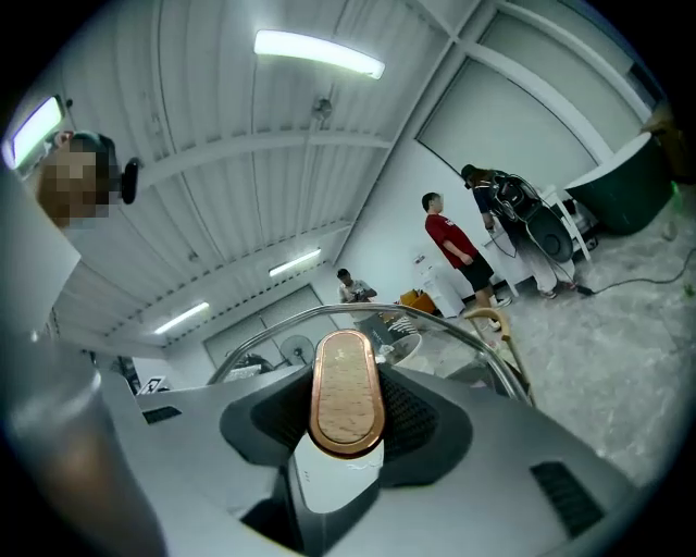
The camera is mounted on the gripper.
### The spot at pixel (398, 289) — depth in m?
3.61 m.

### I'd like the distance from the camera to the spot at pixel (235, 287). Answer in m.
3.07 m.

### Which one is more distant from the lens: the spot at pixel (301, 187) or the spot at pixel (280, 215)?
The spot at pixel (280, 215).

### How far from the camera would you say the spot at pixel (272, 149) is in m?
1.38 m.

